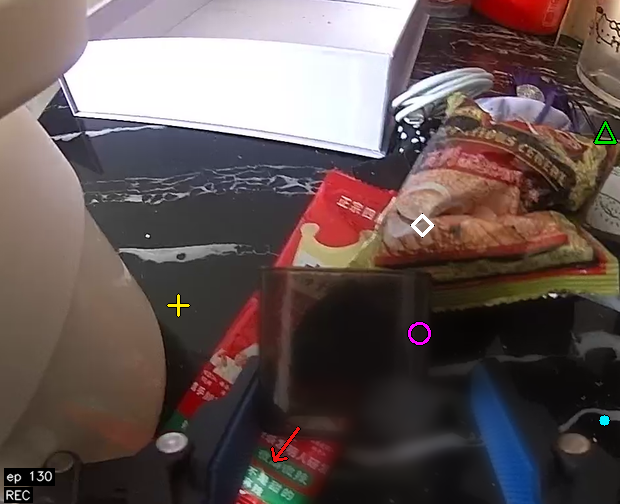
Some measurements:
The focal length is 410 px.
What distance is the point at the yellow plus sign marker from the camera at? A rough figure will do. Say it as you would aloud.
Nineteen centimetres.

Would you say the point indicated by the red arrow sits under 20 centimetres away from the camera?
Yes.

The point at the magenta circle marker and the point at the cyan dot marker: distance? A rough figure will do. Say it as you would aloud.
Twelve centimetres.

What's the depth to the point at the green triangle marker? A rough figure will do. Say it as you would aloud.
Twenty-six centimetres.

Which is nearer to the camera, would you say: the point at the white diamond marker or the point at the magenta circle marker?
The point at the magenta circle marker.

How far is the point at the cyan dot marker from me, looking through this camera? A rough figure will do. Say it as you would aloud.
Fourteen centimetres.

